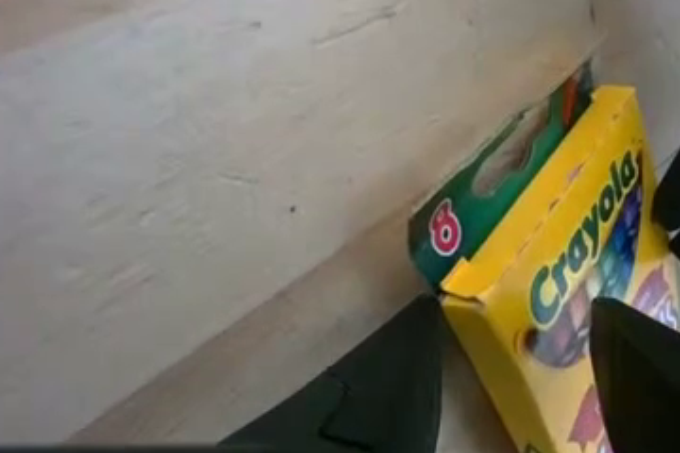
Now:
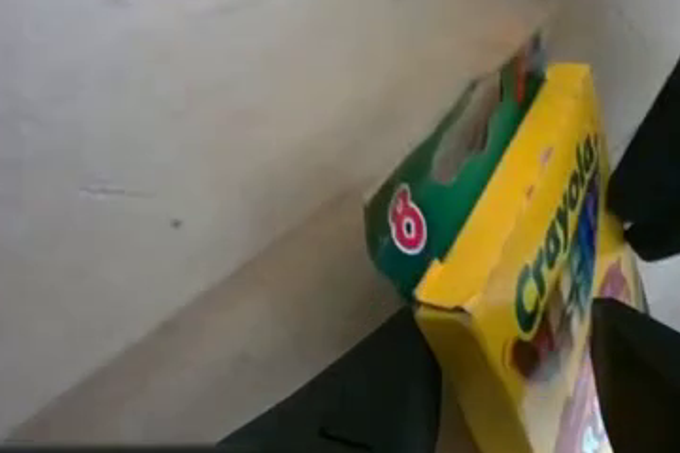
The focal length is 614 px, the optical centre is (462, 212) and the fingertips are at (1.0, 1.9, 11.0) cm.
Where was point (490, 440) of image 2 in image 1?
[510, 415]
